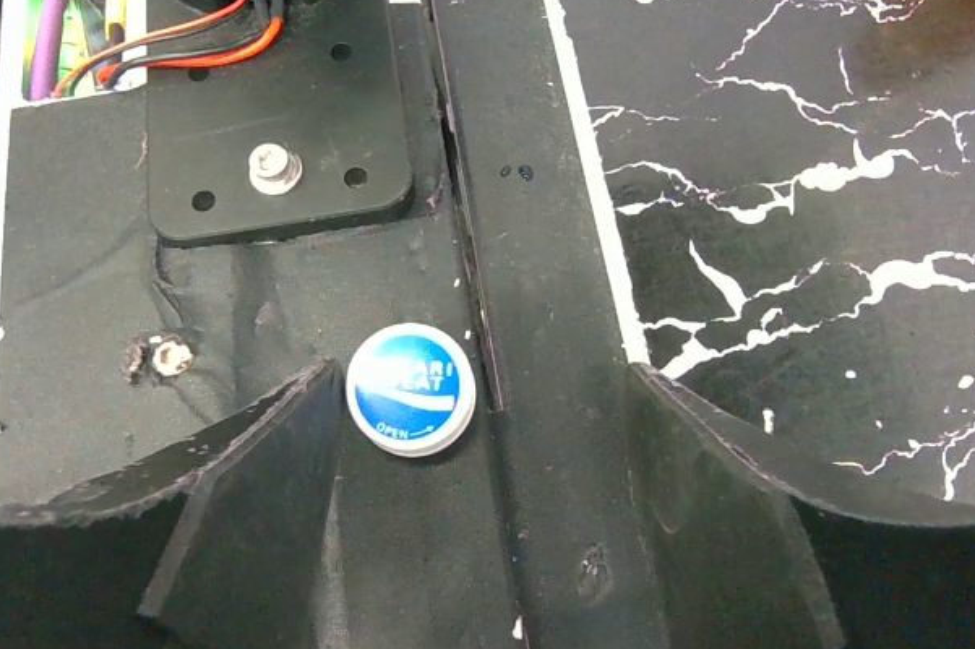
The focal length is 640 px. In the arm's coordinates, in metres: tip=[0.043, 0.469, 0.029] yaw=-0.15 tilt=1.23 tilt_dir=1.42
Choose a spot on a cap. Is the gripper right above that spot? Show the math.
Cap: pixel (409, 373)
Where the gripper would land: (475, 378)
Offset right in the image ≈ -0.015 m
Offset up in the image ≈ 0.001 m
Image right, in the arm's axes = (cos(yaw), sin(yaw)) = (cos(-0.15), sin(-0.15)) = (0.989, -0.149)
Image up, in the arm's axes = (-sin(yaw), cos(yaw)) = (0.149, 0.989)
Move = offset right · image right + offset up · image up = -0.015 · (0.989, -0.149) + 0.001 · (0.149, 0.989) = (-0.015, 0.003) m
Target = tip + move = (0.043, 0.469) + (-0.015, 0.003) = (0.028, 0.472) m
Length of the move = √((-0.015)² + 0.003²) = 0.015 m
Lined up (within 0.02 m)? 0.015 < 0.02, so yes
